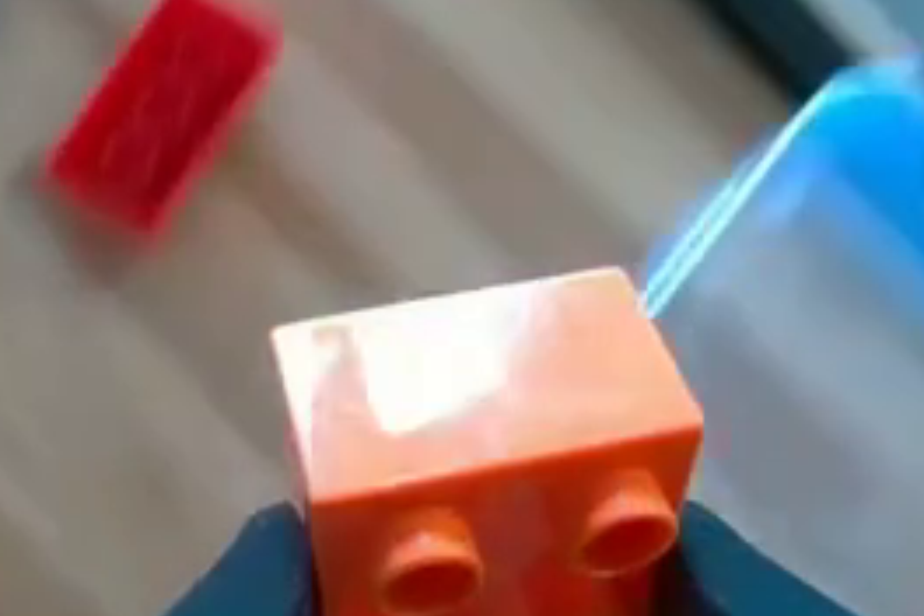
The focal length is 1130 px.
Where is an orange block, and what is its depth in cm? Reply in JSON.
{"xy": [498, 425], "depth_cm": 8.7}
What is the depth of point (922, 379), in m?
0.34
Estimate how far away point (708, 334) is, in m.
0.33
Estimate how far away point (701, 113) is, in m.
0.34
